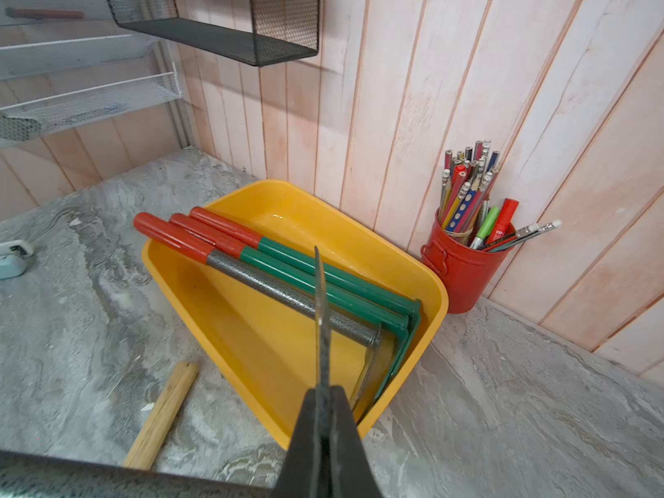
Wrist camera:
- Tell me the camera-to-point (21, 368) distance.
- That's 323 mm.
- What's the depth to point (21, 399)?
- Its depth is about 301 mm.
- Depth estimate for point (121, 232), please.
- I'd say 492 mm.
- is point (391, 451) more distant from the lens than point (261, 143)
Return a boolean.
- false
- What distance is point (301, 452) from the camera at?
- 61 mm or so.
